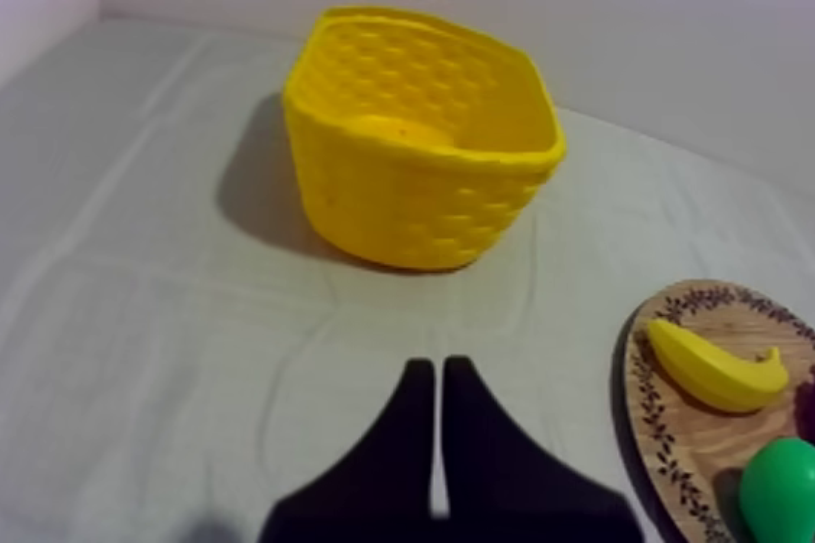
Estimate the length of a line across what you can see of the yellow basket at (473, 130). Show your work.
Physical size ≈ 17.0 cm
Edge pixels: (283, 96), (537, 187)
Apparent size = √((537 - 283)² + (187 - 96)²) = 270 px
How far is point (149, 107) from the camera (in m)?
0.475
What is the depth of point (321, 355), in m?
0.332
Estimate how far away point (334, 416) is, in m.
0.303
